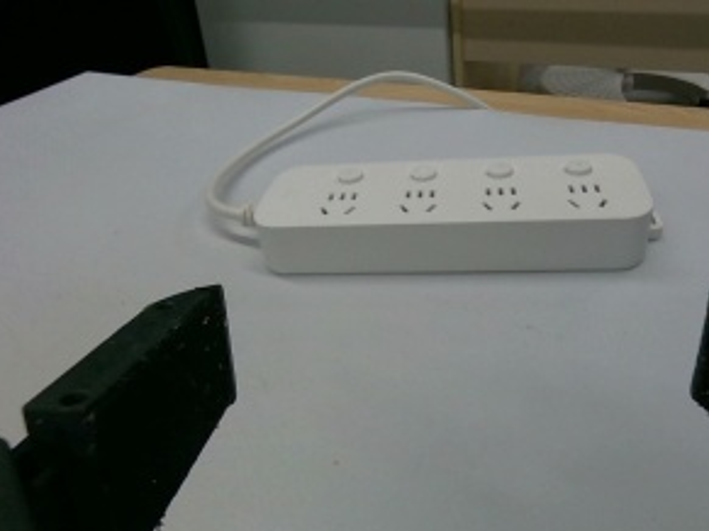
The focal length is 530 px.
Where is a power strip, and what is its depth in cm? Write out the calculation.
Pixel: (534, 213)
Endpoints: (254, 217), (651, 211)
Apparent span = sqrt((651 - 254)^2 + (217 - 211)^2) = 397 px
Physical span ≈ 20.0 cm
Distance from the camera = focal length * physical span / apparent span = 530 * 20.0 / 397 = 26.7 cm
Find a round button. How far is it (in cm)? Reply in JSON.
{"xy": [500, 171], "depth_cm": 28.7}
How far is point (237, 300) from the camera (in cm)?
27.7
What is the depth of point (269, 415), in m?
0.214
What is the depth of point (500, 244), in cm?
26.2
